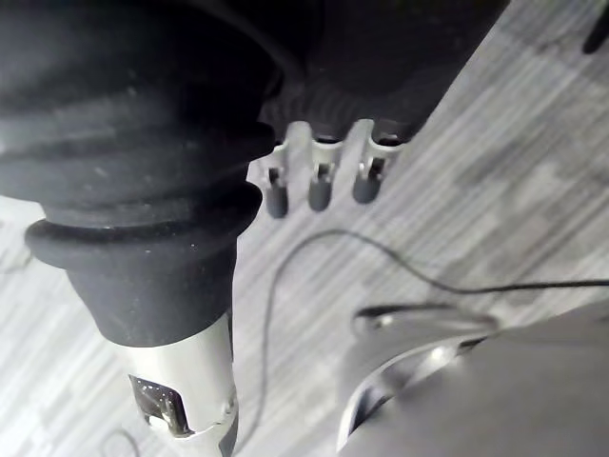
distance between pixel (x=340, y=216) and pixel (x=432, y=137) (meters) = 0.235
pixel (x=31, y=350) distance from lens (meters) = 0.856
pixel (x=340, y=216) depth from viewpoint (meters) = 0.606
